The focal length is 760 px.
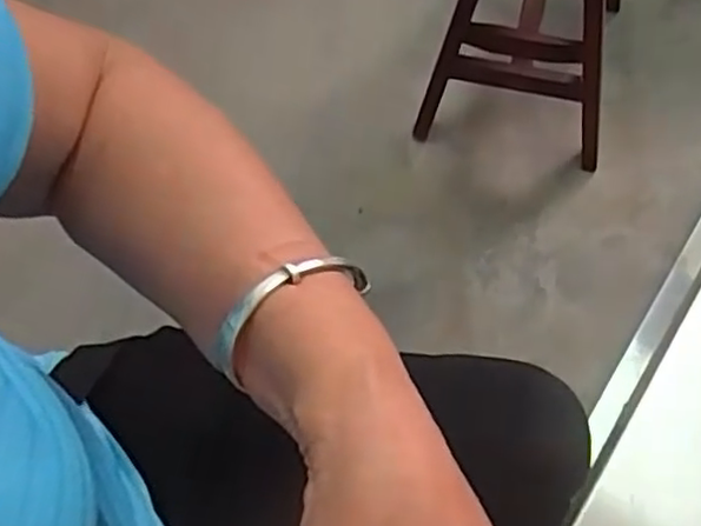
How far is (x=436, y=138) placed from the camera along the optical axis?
1343 millimetres

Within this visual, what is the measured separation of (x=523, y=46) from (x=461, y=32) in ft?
0.326

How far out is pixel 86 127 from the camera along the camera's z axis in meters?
0.312

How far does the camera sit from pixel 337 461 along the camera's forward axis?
231 millimetres

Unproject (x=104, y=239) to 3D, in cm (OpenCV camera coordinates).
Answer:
(-9.8, -1.1, 33.2)

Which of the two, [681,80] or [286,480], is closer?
[286,480]

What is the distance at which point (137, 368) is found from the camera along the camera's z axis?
21.02 inches

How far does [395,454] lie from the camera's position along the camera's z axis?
0.228 meters

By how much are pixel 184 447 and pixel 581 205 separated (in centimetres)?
93.3

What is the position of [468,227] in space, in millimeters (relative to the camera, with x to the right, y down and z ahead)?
(203, -61, 1278)

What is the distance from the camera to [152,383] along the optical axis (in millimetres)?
530

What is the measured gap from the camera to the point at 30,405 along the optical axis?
0.792 ft

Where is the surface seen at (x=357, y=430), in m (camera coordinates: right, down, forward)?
(0.003, 0.048, 0.231)

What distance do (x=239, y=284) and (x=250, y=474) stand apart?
26.8 centimetres

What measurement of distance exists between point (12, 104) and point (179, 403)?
30.0 centimetres

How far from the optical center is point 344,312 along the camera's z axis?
261mm

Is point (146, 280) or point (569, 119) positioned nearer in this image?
point (146, 280)

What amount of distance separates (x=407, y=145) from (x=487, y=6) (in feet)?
1.267

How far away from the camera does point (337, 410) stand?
0.236 meters

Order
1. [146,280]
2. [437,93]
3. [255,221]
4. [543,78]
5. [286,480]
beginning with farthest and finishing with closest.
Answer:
1. [437,93]
2. [543,78]
3. [286,480]
4. [146,280]
5. [255,221]

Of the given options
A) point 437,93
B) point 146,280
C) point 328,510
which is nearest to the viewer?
point 328,510

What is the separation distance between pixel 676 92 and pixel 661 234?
0.846 feet

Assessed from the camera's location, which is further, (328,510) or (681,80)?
(681,80)
